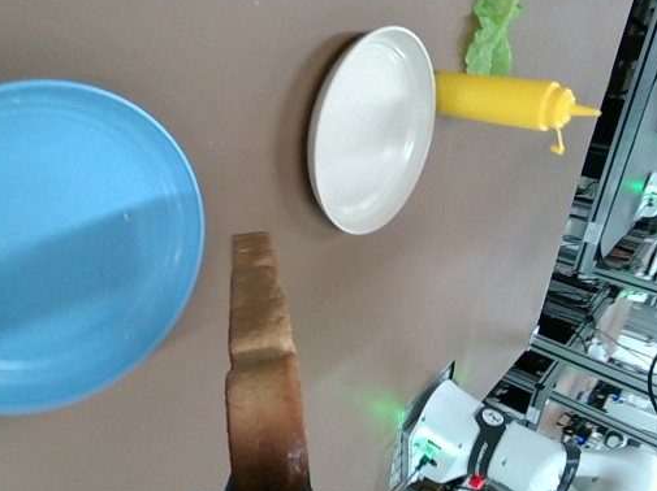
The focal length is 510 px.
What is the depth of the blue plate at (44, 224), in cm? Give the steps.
Real size ≈ 19.5 cm
Opposite edges: (44, 81), (44, 409)
Size in the image = 409 - 81 = 328 px
Depth = focal length · real size / size in the image = 510 · 19.5 / 328 = 30.3 cm
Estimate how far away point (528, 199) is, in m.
1.04
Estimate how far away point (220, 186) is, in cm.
40.1
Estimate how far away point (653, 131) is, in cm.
212.5
